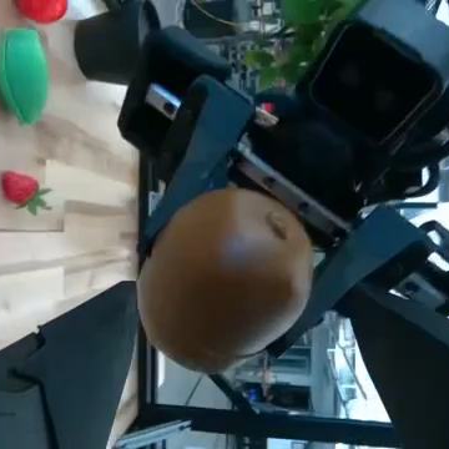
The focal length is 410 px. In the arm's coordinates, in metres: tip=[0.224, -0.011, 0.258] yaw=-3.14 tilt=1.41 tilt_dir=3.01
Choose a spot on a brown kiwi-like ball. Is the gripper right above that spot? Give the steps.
Brown kiwi-like ball: pixel (223, 284)
Going straight down, the gripper lands at: (246, 299)
Gap right in the image ~ 0.002 m
Gap up in the image ~ 0.002 m
Image right, in the arm's axes = (cos(yaw), sin(yaw)) = (cos(-3.14), sin(-3.14)) = (-1.000, -0.002)
Image up, in the arm's axes = (-sin(yaw), cos(yaw)) = (0.002, -1.000)
Move = gap right * image right + gap up * image up = 0.002 * (-1.000, -0.002) + 0.002 * (0.002, -1.000) = (-0.002, -0.002) m
New position = tip + move = (0.224, -0.011) + (-0.002, -0.002) = (0.222, -0.013) m
Length of the move = sqrt((-0.002)**2 + (-0.002)**2) = 0.003 m
Lined up (within 0.02 m)? 0.003 < 0.02, so yes
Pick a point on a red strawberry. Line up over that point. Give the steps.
Red strawberry: pixel (21, 188)
Going straight down, the gripper lands at: (246, 299)
Gap right in the image ~ 0.252 m (measured in the arm's xy plane; from this camera angle, the point appears left of the landing spot)
Gap up in the image ~ -0.082 m (measured in the arm's xy plane; from this camera angle, the point appears above the landing spot)
Image right, in the arm's axes = (cos(yaw), sin(yaw)) = (cos(-3.14), sin(-3.14)) = (-1.000, -0.002)
Image up, in the arm's axes = (-sin(yaw), cos(yaw)) = (0.002, -1.000)
Move = gap right * image right + gap up * image up = 0.252 * (-1.000, -0.002) + (-0.082) * (0.002, -1.000) = (-0.252, 0.081) m
New position = tip + move = (0.224, -0.011) + (-0.252, 0.081) = (-0.028, 0.070) m
Length of the move = sqrt((-0.252)**2 + 0.081**2) = 0.265 m
Lined up before moving (within 0.02 m)? 0.265 >= 0.02, so no
